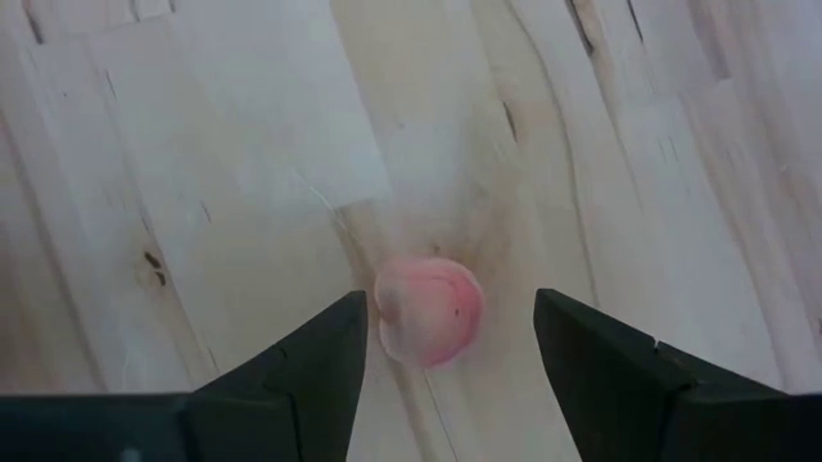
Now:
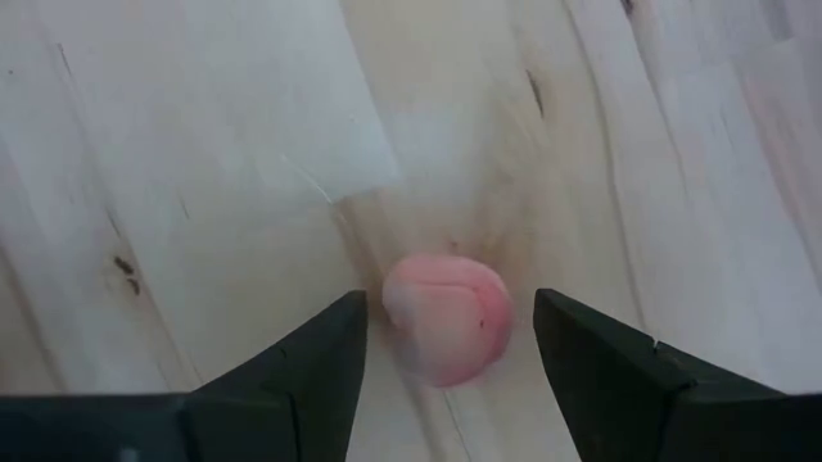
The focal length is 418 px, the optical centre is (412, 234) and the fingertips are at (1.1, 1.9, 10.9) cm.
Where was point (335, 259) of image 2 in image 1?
[334, 259]
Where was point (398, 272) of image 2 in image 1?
[388, 271]
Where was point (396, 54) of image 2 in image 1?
[389, 84]
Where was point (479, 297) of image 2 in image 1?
[456, 291]
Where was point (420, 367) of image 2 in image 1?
[404, 350]
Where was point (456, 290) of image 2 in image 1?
[437, 285]
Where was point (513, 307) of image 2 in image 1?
[483, 299]
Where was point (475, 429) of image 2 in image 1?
[453, 411]
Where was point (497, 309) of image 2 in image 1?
[470, 301]
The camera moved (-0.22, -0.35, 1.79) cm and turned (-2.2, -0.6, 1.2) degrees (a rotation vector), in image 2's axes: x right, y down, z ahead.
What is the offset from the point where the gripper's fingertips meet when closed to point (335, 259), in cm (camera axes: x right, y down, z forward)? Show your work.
Match in image 1: (334, 259)
Lens distortion: small
Corrected for the turn = (334, 259) rotated by (2.2, 0.6, -1.2) degrees = (339, 244)
Shift in y = 244 − 259 = -15 px
Pixels from centre = 244 − 234 = 10 px
Depth = (focal length × move down − pixels from centre × move ahead) ÷ shift = (418 × (-0.35) − 10 × 1.79) ÷ (-15) = (-146.3 − 17.9) ÷ (-15) = -164.2 ÷ (-15) = 10.9 cm
Right of the camera = (x − centre x) × depth ÷ focal length = (335 − 412) × 10.9 ÷ 418 = -2.0 cm
Down from the camera = (y − centre y) × depth ÷ focal length = (259 − 234) × 10.9 ÷ 418 = 0.7 cm
From the fingertips = (right, down, depth) − fingertips = (-2.0, 0.7, 10.9) − (1.1, 1.9, 10.9) = (-3.1, -1.2, 0.0) cm
Between the fingers? maybe
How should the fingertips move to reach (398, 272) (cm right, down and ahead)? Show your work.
Match in image 1: (388, 271)
Lens distortion: small
Corrected for the turn = (388, 271) rotated by (2.2, 0.6, -1.2) degrees = (393, 255)
Shift in y = 255 − 272 = -17 px
Pixels from centre = 255 − 234 = 21 px
Depth = (focal length × move down − pixels from centre × move ahead) ÷ shift = (418 × (-0.35) − 21 × 1.79) ÷ (-17) = (-146.3 − 37.59) ÷ (-17) = -183.89 ÷ (-17) = 10.8 cm
Right of the camera = (x − centre x) × depth ÷ focal length = (398 − 412) × 10.8 ÷ 418 = -0.4 cm
Down from the camera = (y − centre y) × depth ÷ focal length = (272 − 234) × 10.8 ÷ 418 = 1.0 cm
From the fingertips = (right, down, depth) − fingertips = (-0.4, 1.0, 10.8) − (1.1, 1.9, 10.9) = (-1.5, -0.9, -0.1) cm
Between the fingers? yes
